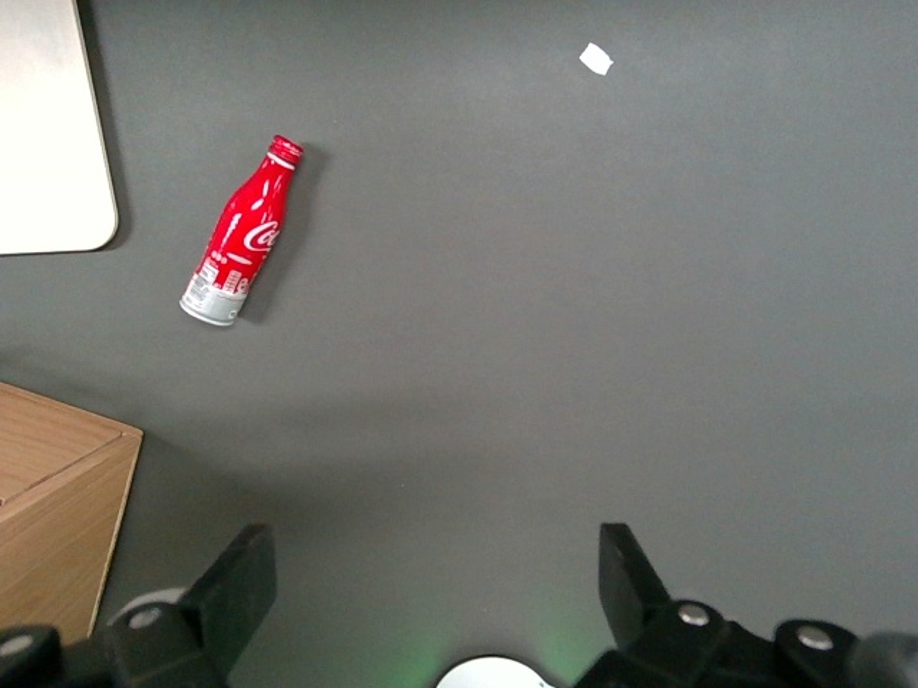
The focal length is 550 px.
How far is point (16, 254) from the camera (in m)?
0.552
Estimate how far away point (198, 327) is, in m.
0.568
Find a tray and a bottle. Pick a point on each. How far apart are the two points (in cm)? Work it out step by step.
Tray: pixel (50, 129), depth ≈ 52.7 cm
Bottle: pixel (241, 237), depth ≈ 50.8 cm
Offset in the image plane ≈ 22.1 cm
Depth offset = 52.7 − 50.8 = 1.9 cm
Straight-line distance = √(offset in the image plane² + depth offset²) = √(22.1² + 1.9²) = 22.2 cm
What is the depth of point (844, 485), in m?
0.606
